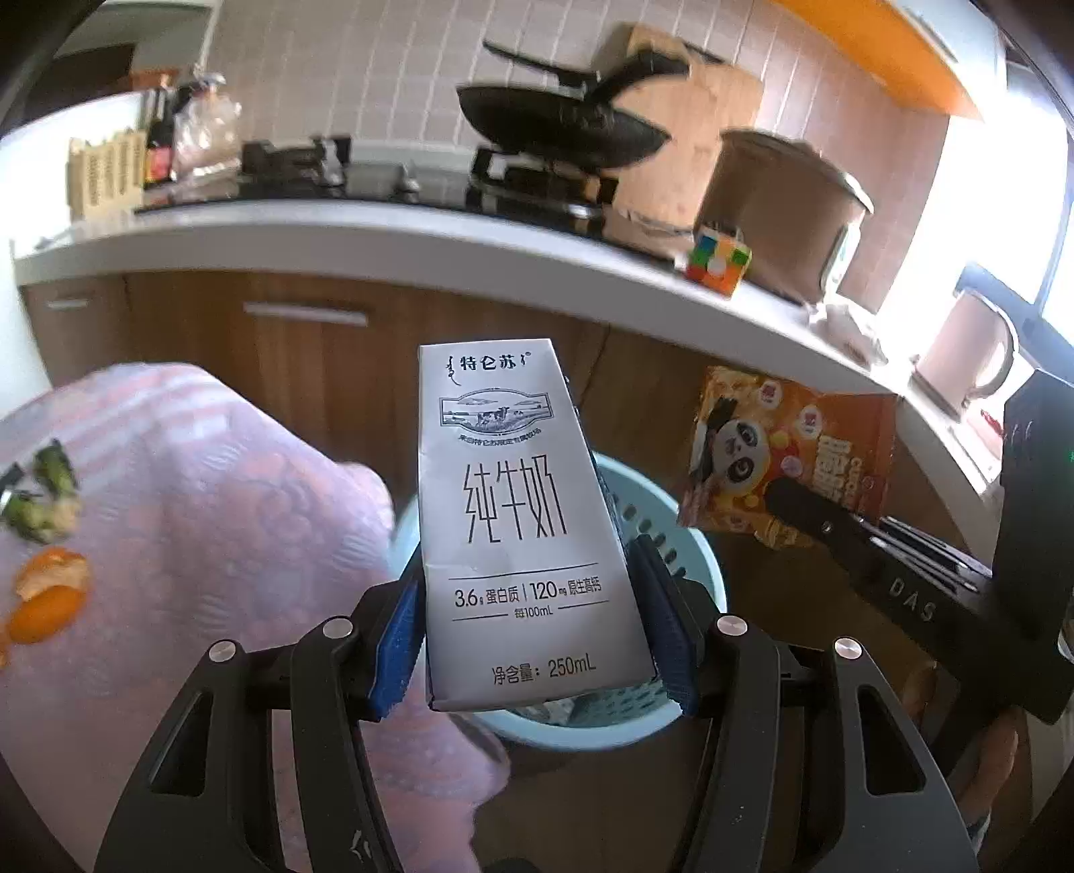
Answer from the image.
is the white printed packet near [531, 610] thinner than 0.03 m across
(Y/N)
N

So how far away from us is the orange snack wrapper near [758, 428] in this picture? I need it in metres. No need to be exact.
about 0.18 m

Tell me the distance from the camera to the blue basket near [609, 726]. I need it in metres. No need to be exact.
about 0.21 m

